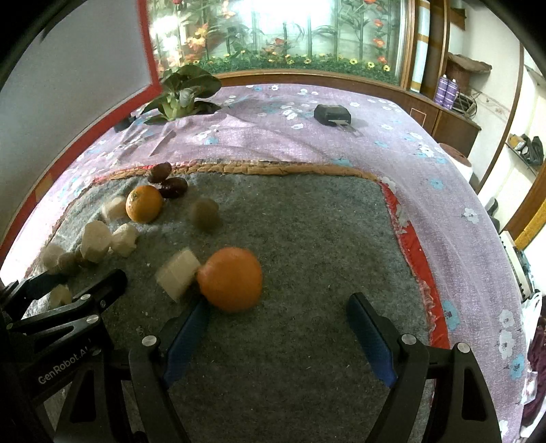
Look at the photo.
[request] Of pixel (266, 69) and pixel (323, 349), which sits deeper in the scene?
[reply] Pixel (266, 69).
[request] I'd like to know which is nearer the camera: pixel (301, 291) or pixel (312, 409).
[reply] Pixel (312, 409).
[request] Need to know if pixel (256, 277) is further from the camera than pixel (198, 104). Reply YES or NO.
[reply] NO.
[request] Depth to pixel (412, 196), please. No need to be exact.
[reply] Around 0.17 m.
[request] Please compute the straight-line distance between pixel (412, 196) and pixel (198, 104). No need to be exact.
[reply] Around 0.39 m.
